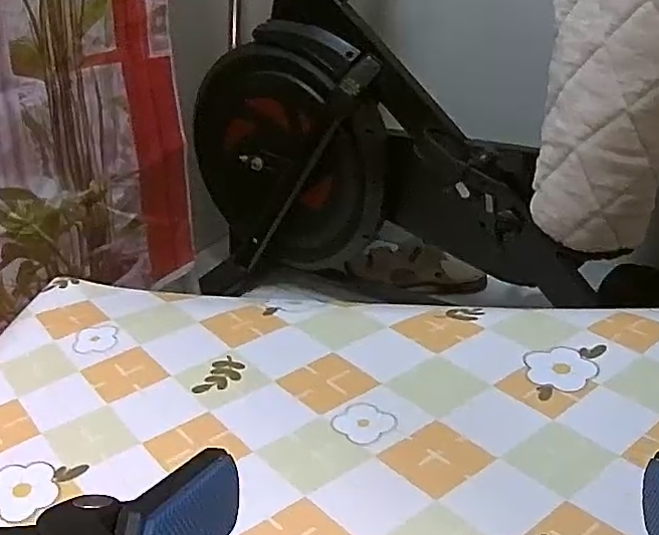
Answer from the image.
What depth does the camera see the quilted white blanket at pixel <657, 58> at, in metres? That's 0.789 m.
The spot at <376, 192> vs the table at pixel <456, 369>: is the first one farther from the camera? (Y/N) Y
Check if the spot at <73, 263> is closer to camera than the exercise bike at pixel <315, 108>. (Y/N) Y
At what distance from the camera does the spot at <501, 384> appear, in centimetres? It's 52.5 cm away.
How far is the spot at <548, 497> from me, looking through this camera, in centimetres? Somewhere near 42.6 cm.
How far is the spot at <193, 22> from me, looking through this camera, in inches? Depth: 61.9 in.
